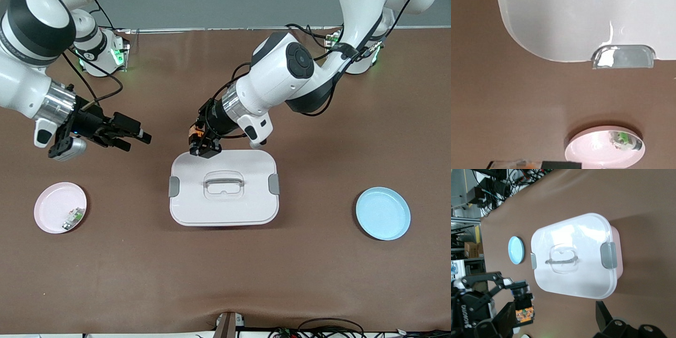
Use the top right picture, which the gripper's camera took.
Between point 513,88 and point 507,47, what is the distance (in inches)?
3.88

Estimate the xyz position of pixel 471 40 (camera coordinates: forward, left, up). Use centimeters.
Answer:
(50.7, 14.3, 6.9)

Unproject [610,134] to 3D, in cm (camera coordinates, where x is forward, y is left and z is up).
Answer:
(67.9, -9.9, -10.5)

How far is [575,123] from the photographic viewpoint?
0.678m

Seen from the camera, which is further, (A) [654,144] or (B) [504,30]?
(A) [654,144]

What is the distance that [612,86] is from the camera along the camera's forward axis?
0.592 meters

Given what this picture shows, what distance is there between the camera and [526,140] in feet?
2.376

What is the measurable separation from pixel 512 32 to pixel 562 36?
0.047 metres

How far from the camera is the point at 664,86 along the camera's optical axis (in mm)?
594

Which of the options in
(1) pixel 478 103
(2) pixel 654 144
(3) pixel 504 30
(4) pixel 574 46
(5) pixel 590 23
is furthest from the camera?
(2) pixel 654 144

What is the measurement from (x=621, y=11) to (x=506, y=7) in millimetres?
103

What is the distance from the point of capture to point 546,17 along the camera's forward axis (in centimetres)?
29.3

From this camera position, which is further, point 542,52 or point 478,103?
point 478,103

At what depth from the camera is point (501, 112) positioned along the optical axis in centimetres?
64.6

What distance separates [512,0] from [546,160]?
0.570m

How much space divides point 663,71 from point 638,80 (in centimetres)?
4.7

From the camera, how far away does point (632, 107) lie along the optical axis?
64.1cm

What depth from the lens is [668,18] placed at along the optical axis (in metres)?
0.296

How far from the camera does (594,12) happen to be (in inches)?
11.42

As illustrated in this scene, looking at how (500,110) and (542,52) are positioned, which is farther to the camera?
(500,110)

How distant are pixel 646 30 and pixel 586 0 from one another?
6.8 centimetres

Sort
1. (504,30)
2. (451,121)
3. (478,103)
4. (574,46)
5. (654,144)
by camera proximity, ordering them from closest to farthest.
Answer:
(574,46), (504,30), (478,103), (451,121), (654,144)

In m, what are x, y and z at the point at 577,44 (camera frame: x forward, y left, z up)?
(0.317, -0.014, 0.039)
